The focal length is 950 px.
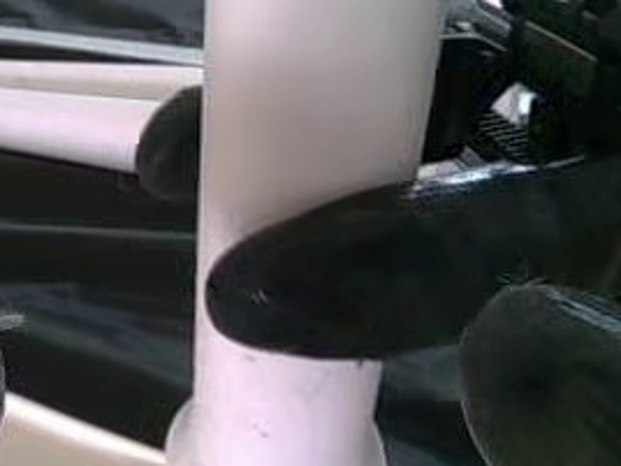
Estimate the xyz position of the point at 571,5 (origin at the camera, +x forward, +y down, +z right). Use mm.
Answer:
(183, -41, 46)

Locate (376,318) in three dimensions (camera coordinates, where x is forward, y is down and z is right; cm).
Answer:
(15.0, 1.3, 1.0)

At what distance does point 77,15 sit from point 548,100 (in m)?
0.499

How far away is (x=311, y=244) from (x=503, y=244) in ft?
0.101

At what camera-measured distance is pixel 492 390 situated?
0.333ft

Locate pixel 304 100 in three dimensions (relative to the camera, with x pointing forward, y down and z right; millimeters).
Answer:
(153, -21, -1)

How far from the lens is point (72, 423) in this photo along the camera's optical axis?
240mm

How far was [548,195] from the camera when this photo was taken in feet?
0.527

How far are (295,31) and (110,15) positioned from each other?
0.521m

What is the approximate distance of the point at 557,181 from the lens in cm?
16.3

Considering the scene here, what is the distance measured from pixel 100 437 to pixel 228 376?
0.205 feet

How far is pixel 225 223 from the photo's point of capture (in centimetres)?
16.9

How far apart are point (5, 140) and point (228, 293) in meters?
0.288

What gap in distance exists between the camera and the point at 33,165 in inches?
15.98

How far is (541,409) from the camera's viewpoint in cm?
9.1

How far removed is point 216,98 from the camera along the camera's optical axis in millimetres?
162

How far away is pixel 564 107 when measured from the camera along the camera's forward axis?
186mm
